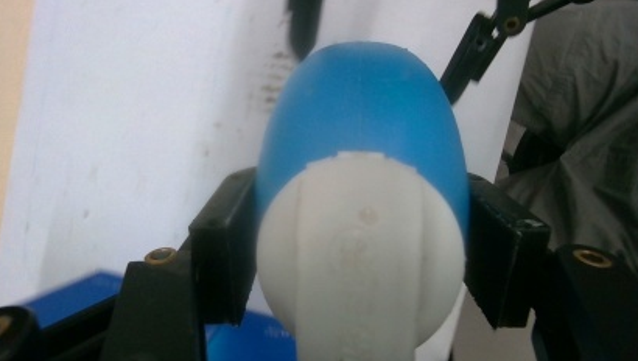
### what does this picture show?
it shows a rounded blue and white object held between black gripper fingers above a white surface.

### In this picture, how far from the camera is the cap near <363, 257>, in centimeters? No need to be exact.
6 centimetres

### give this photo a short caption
gripper holding a blue and white object

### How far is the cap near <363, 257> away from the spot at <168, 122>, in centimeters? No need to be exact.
34 centimetres

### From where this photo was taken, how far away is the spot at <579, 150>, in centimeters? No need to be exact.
44 centimetres

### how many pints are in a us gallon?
there are 8 us pints in a us gallon.

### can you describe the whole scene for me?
a black gripper is holding a rounded blue and white plastic object over a white surface with some dark smudges. there's something flat and blue at the lower left, and another black jointed mechanism near the top right. grey fabric shows along the right edge.

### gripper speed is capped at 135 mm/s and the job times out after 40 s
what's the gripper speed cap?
135 mm/s

